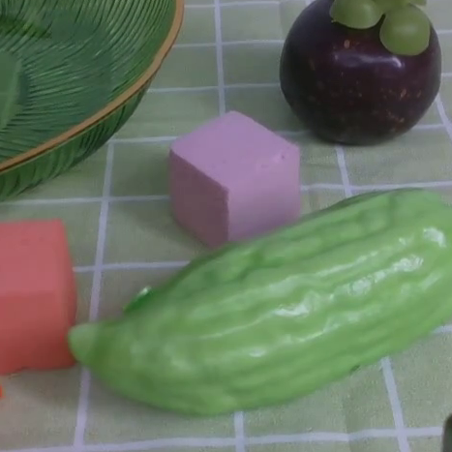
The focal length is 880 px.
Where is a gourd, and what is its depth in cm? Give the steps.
Location: (308, 300)
Endpoints: (250, 240), (317, 388)
Size in the image = sqrt((317 - 250)**2 + (388 - 240)**2) = 162 px
True size ~ 4.9 cm
Distance = focal length * true size / size in the image = 880 * 4.9 / 162 = 26.6 cm
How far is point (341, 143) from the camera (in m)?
0.37
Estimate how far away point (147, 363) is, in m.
0.24
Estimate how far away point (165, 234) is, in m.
0.34
